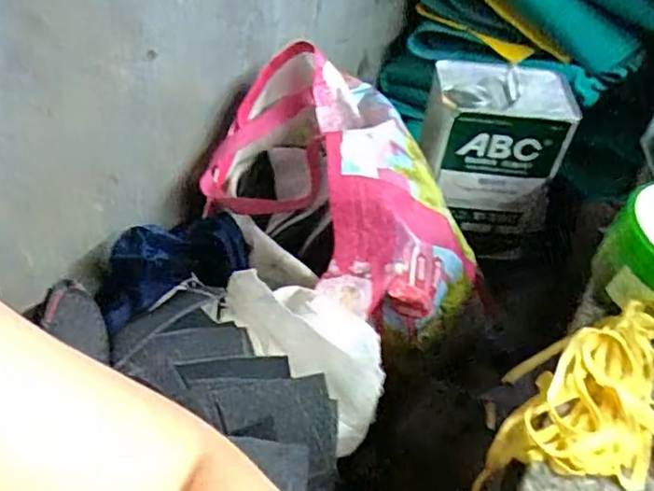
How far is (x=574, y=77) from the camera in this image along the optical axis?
2.784 feet

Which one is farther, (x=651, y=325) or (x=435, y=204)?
(x=435, y=204)

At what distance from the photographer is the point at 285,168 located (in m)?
0.75

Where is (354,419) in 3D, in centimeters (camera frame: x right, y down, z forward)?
(2.1, 13.2, 48.0)

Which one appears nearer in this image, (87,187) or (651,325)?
(651,325)

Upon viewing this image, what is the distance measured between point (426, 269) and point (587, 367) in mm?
210

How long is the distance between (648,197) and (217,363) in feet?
1.02

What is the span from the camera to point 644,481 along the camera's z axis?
0.34 metres

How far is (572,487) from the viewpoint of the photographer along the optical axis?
12.98 inches

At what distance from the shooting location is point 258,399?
440mm

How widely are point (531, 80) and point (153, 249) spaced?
1.504ft

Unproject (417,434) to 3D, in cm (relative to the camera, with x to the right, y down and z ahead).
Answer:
(10.6, 22.1, 74.0)

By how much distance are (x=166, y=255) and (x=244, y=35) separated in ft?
0.89

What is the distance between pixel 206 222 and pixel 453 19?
0.54 meters

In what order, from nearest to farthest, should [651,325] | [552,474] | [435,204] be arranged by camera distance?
1. [552,474]
2. [651,325]
3. [435,204]

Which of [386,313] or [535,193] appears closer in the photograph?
[386,313]

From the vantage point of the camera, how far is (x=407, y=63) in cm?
101.6

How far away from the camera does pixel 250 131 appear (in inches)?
28.57

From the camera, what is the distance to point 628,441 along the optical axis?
0.34 metres

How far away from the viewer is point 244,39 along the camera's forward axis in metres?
0.72

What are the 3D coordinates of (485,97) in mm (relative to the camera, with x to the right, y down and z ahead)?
(173, -162, 691)

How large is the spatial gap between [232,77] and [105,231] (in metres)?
0.23

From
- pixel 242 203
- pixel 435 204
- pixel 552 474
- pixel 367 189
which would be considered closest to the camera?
pixel 552 474
